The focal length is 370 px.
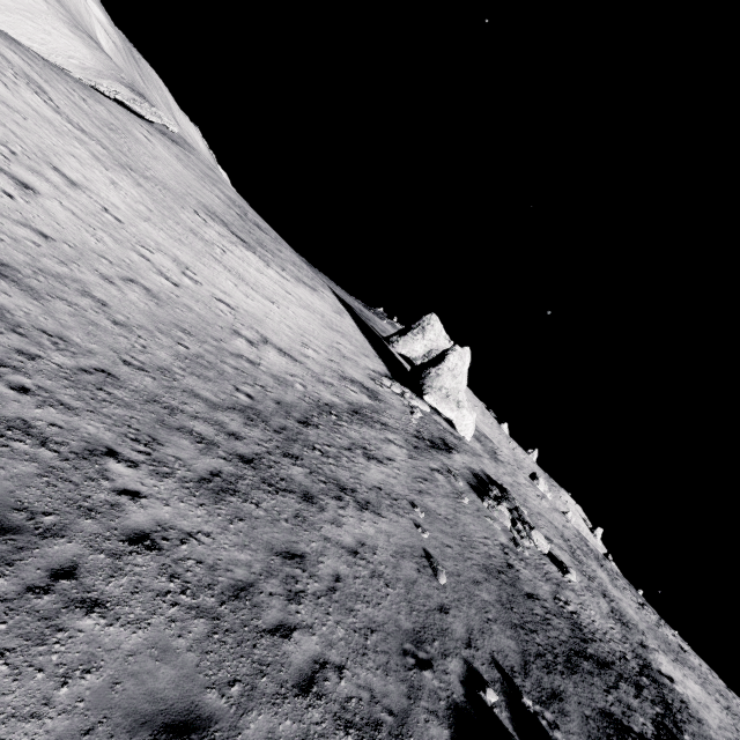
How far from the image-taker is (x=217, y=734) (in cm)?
535

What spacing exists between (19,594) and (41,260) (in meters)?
10.5

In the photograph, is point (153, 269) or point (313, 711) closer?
point (313, 711)

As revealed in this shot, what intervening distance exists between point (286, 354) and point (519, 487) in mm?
23467

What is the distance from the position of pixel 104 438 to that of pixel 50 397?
146 centimetres

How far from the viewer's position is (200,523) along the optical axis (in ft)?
27.0

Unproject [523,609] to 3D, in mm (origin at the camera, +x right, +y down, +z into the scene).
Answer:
(5852, 9164, 14133)

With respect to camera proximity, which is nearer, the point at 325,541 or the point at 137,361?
the point at 325,541

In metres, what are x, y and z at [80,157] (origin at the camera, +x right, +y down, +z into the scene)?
(-13.98, -10.24, 17.86)

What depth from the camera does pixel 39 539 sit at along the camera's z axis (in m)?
5.82

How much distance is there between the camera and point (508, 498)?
23.1 m

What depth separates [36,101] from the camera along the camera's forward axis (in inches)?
709

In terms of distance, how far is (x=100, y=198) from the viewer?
55.3 feet

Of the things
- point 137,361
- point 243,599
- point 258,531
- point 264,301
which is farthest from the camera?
point 264,301

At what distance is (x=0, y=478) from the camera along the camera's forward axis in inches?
242

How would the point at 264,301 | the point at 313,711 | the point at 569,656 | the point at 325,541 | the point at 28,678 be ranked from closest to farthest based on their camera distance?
the point at 28,678 → the point at 313,711 → the point at 325,541 → the point at 569,656 → the point at 264,301

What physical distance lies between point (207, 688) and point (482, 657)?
821cm

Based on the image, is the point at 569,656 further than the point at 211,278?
No

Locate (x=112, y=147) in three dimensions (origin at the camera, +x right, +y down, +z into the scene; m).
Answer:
(-14.95, -12.93, 21.50)

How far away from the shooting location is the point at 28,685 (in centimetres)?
449

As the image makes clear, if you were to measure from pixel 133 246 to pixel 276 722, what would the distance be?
1739cm

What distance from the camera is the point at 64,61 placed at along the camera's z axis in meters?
49.4

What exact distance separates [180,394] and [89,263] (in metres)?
6.38
